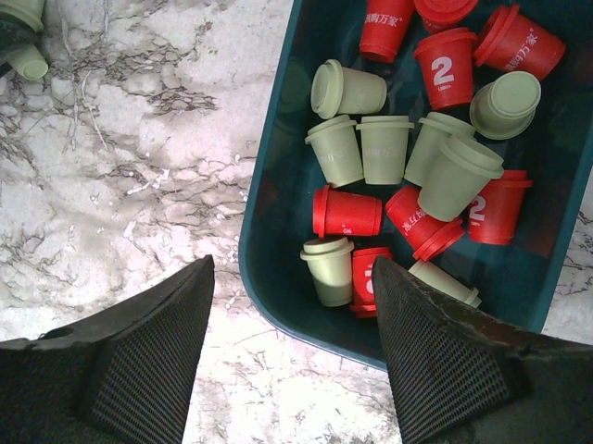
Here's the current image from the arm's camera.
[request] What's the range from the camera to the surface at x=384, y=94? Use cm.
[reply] 23.3
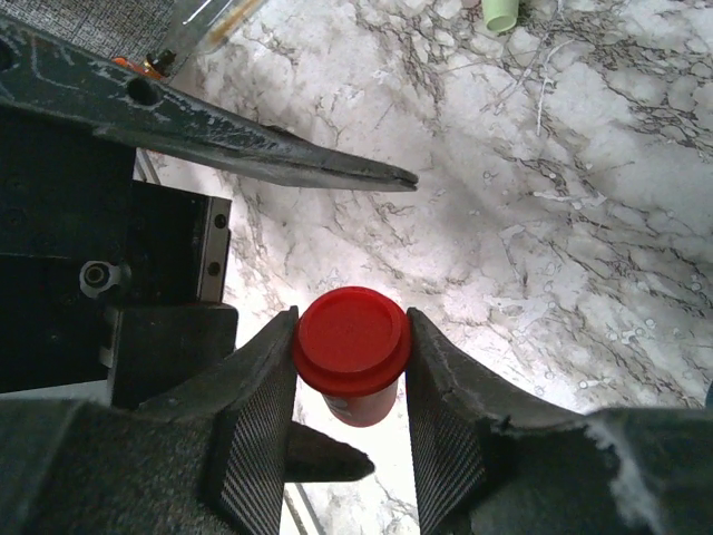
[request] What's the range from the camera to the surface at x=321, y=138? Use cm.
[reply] 43.3
